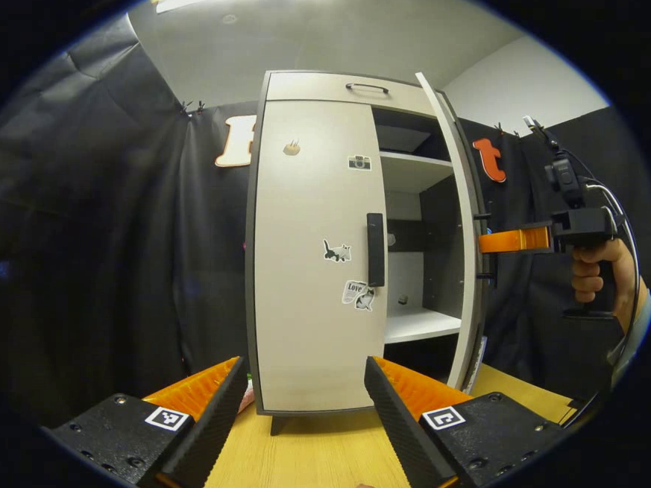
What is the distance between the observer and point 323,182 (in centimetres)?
43.3

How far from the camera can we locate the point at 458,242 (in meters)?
0.56

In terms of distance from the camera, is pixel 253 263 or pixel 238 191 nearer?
pixel 253 263

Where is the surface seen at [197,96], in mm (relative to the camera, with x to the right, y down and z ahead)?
(-615, -869, 856)

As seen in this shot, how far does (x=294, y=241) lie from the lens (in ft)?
1.36

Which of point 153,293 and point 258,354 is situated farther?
point 153,293

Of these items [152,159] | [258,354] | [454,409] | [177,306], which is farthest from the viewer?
[177,306]

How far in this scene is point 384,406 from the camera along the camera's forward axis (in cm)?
9.3

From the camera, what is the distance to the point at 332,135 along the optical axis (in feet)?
1.48

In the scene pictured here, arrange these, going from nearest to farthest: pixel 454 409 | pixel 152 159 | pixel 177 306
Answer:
1. pixel 454 409
2. pixel 152 159
3. pixel 177 306

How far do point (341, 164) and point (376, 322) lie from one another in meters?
0.35

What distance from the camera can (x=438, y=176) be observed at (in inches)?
23.55

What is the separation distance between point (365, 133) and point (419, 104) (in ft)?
0.74

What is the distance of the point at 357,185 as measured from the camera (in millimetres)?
441

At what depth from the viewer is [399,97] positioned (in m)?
0.49

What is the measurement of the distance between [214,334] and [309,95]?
93.5 cm

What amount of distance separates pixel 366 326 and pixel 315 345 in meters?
0.10

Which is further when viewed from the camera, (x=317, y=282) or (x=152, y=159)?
(x=152, y=159)

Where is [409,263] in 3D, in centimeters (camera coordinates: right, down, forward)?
(27.7, 7.0, 75.2)

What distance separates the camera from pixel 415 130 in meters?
0.60

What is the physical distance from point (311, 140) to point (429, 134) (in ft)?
1.34

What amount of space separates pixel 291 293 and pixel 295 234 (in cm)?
12.0

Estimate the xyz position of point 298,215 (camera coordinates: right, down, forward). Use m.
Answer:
(-0.047, -0.058, 0.421)
